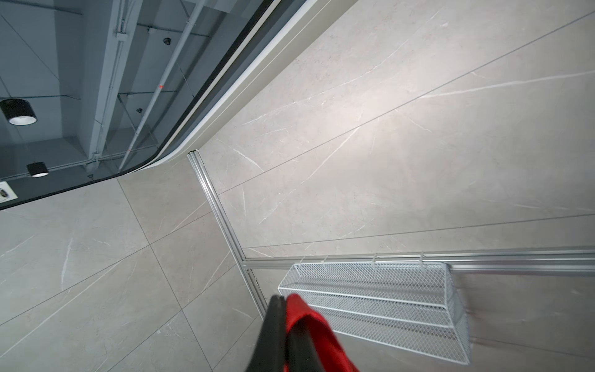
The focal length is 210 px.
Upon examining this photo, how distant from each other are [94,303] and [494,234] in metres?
1.01

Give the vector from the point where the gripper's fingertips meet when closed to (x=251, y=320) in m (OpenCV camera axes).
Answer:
(-0.151, 0.512, 0.839)

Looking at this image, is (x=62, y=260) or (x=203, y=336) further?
(x=203, y=336)

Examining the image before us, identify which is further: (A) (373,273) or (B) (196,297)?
(B) (196,297)

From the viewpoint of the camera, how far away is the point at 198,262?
0.84 meters

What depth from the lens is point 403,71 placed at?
15.10 inches

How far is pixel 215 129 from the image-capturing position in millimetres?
738

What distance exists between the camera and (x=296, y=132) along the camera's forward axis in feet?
1.85

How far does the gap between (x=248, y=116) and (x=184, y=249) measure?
54.1 cm

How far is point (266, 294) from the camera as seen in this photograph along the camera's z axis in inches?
37.44

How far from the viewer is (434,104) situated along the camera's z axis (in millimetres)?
371

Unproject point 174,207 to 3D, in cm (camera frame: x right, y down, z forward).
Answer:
(-44.0, 7.9, 83.0)

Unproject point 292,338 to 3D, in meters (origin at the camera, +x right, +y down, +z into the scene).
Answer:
(0.002, 0.047, 0.069)

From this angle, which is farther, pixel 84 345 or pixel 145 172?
pixel 145 172

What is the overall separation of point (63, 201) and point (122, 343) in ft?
1.44

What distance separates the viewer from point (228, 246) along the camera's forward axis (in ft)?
3.10

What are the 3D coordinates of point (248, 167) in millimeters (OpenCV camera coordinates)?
(-131, -62, 736)

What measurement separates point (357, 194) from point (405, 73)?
0.843 ft

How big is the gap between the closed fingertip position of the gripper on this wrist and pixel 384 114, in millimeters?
431

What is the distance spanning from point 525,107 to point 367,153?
23.9 cm

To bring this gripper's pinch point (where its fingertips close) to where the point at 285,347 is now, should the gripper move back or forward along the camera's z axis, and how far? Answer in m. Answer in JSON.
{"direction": "back", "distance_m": 0.026}

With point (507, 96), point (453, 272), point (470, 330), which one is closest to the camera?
point (507, 96)

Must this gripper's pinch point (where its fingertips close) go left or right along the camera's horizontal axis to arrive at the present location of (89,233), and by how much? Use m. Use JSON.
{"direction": "left", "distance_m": 0.604}

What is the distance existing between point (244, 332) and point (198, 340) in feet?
0.65

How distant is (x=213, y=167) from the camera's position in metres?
0.88

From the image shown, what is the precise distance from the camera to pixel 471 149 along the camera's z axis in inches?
14.21

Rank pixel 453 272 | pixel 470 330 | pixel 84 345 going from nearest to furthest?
pixel 453 272
pixel 470 330
pixel 84 345
